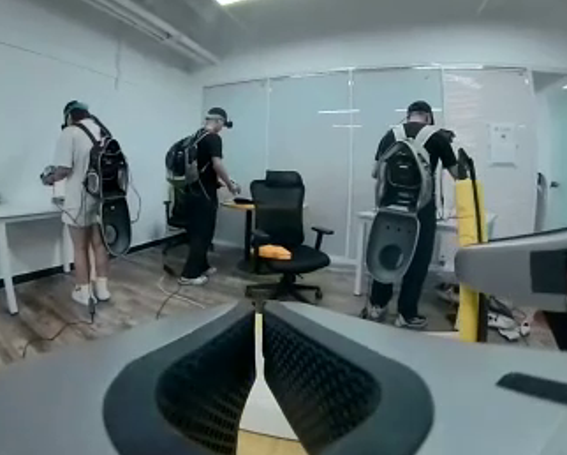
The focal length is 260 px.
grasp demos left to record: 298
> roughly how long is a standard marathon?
A standard marathon is about 42.2 km long.
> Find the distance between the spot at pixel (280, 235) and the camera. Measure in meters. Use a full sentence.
Along the camera's viewing axis, the spot at pixel (280, 235) is 2.10 m out.
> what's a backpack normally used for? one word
Carrying
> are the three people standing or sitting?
All three of them are standing.
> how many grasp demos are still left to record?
298 demos
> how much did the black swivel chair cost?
I can't tell the chair's price from the photo.
